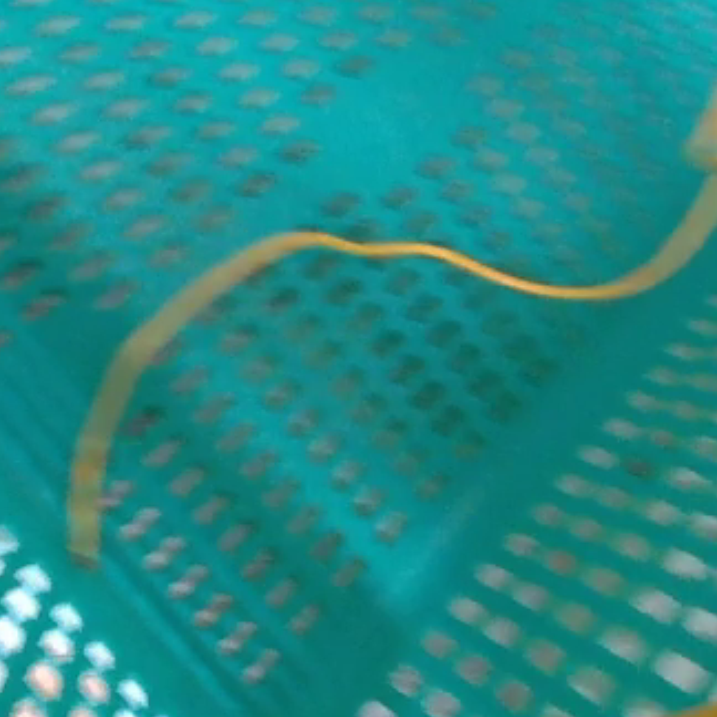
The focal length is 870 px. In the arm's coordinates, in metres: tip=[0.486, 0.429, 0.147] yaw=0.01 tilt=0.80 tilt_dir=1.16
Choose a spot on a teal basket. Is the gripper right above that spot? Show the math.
Teal basket: pixel (21, 5)
Going straight down, the gripper lands at: (131, 522)
Gap right in the image ≈ -0.035 m
Gap up in the image ≈ 0.125 m
Image right, in the arm's axes = (cos(yaw), sin(yaw)) = (cos(0.01), sin(0.01)) = (1.000, 0.010)
Image up, in the arm's axes = (-sin(yaw), cos(yaw)) = (-0.010, 1.000)
Move = gap right × image right + gap up × image up = -0.035 × (1.000, 0.010) + 0.125 × (-0.010, 1.000) = (-0.036, 0.125) m
New position = tip + move = (0.486, 0.429) + (-0.036, 0.125) = (0.450, 0.554) m
Distance to move = √((-0.036)² + 0.125²) = 0.130 m
Lined up (within 0.02 m)? 0.130 ≥ 0.02, so no
